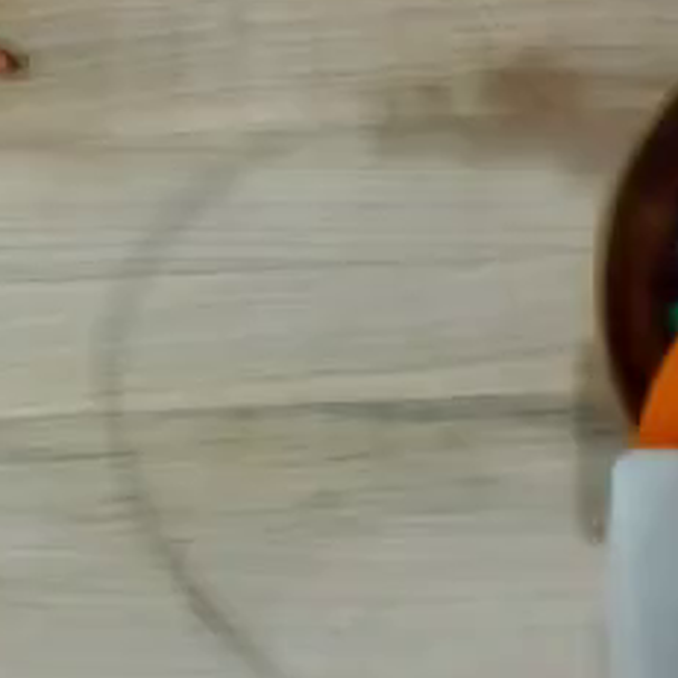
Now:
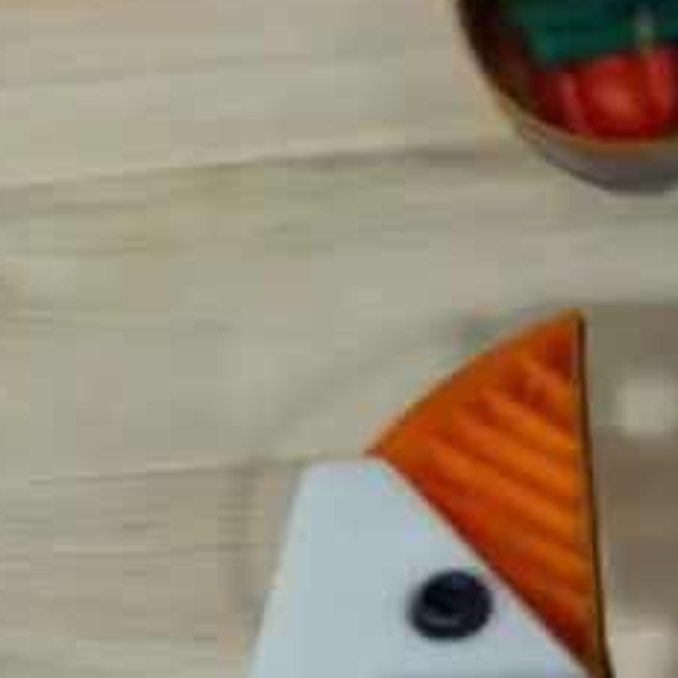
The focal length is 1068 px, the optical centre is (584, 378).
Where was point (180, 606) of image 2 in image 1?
out of view
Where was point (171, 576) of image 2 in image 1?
out of view
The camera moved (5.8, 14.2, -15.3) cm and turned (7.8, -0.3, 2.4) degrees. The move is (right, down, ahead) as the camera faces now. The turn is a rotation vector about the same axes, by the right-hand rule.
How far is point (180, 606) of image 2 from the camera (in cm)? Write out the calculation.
Match in image 1: out of view, so can't triangulate
Estimated depth ≈ 47.7 cm
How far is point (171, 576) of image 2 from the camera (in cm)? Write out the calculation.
Match in image 1: out of view, so can't triangulate
Estimated depth ≈ 48.0 cm
